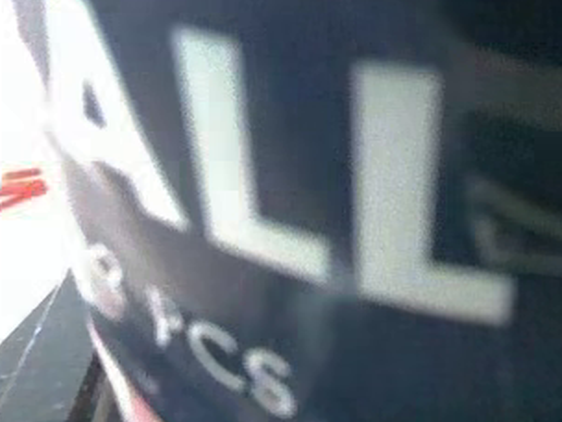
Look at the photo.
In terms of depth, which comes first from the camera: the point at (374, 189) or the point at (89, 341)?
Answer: point at (374, 189)
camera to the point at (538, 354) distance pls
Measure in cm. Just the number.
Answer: 5.6
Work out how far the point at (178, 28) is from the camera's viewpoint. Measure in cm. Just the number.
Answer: 5.3
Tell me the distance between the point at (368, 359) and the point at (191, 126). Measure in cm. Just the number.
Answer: 2.4
